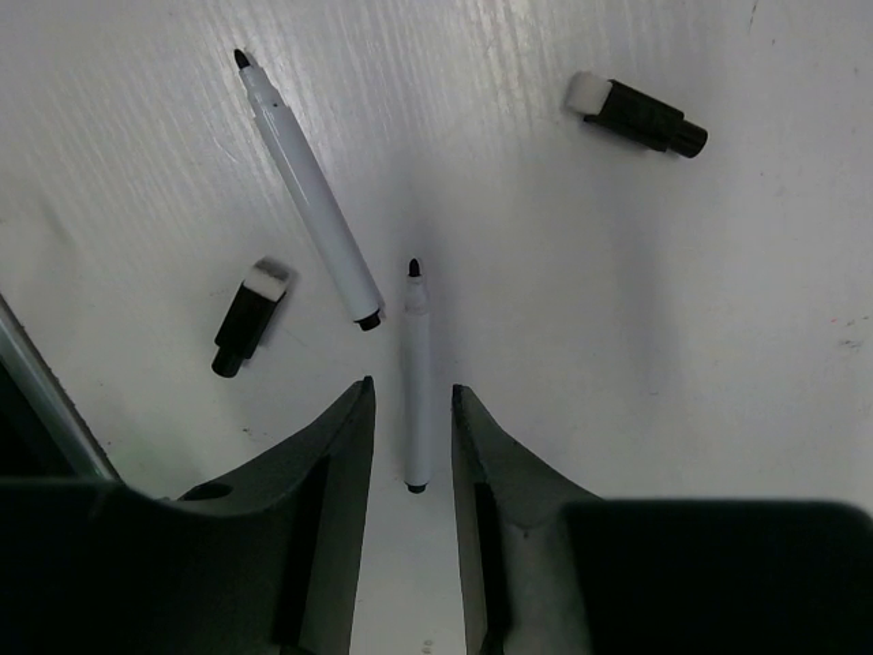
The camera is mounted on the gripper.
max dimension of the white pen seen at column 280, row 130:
88 millimetres
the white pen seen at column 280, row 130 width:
11 millimetres
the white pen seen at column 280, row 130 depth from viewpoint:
153 millimetres
